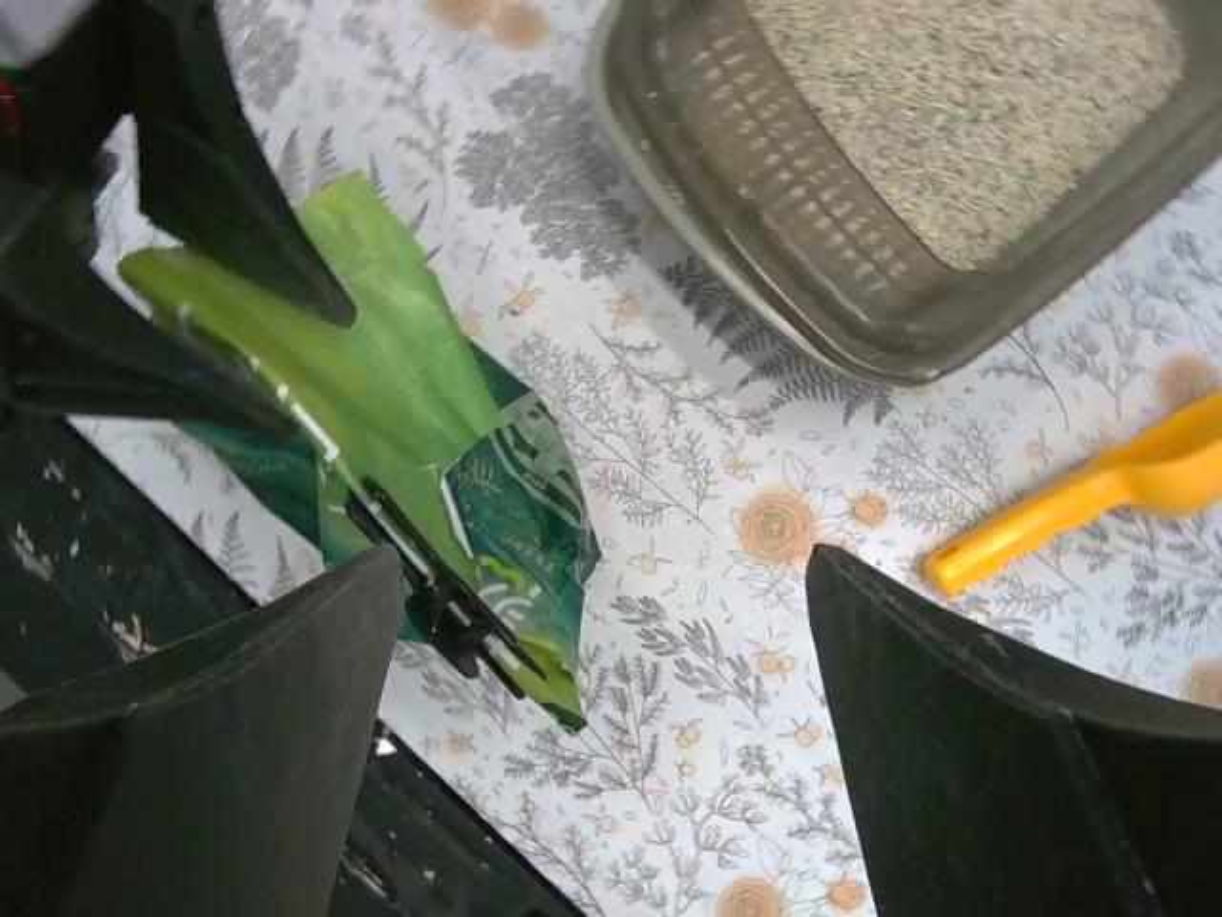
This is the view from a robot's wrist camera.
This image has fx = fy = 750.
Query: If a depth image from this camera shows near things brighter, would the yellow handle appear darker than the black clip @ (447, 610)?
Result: Yes
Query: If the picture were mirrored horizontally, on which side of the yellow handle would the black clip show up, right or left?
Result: Right
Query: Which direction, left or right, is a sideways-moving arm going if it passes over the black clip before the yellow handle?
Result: Right
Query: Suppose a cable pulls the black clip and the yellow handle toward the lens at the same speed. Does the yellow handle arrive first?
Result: No
